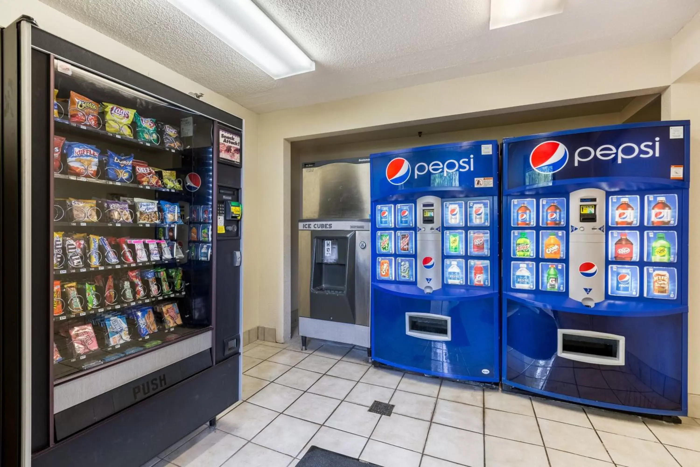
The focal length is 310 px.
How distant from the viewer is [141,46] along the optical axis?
2.31 m

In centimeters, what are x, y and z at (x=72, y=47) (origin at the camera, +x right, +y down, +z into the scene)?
(-117, -78, 129)

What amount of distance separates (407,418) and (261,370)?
1444mm

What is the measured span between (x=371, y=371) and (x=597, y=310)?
1.87 meters

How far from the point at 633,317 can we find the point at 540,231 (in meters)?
0.80

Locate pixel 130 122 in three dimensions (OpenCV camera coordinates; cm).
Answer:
(-128, -64, 178)

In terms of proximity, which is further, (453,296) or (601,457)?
(453,296)

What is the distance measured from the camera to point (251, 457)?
1.79 meters

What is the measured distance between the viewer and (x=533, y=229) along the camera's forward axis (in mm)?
2393

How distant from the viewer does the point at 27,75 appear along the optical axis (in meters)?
1.15

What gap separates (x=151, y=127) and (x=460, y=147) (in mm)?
2278

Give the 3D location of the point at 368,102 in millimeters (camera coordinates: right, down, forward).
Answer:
(188, -1346, 3141)

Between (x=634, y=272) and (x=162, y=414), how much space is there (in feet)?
10.2

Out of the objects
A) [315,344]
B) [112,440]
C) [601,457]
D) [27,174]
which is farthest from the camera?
[315,344]

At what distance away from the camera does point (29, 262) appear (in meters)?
1.17

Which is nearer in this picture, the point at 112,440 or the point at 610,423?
the point at 112,440

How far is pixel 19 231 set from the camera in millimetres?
1188

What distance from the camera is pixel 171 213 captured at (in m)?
2.01

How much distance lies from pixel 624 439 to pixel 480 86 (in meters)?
2.78

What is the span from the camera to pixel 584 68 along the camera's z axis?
2428mm

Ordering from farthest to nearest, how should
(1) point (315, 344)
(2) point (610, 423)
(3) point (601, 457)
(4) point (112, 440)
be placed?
(1) point (315, 344) → (2) point (610, 423) → (3) point (601, 457) → (4) point (112, 440)

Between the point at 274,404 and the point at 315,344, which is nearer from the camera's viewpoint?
the point at 274,404

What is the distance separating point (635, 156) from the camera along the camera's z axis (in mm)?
2094
